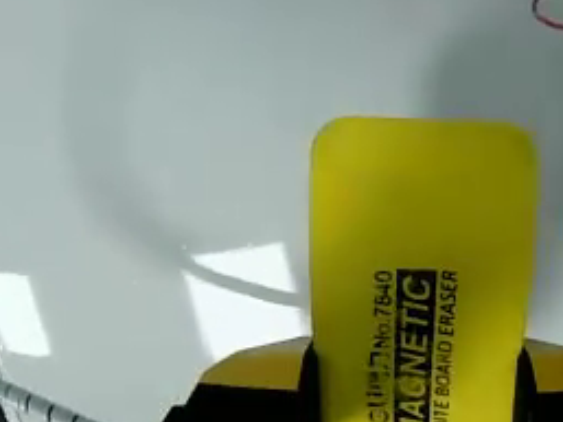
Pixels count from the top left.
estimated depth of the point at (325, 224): 9.1 cm.
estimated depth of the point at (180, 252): 20.5 cm.
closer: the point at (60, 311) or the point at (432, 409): The point at (432, 409).
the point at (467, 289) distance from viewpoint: 8.5 cm.
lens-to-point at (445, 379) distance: 8.7 cm.
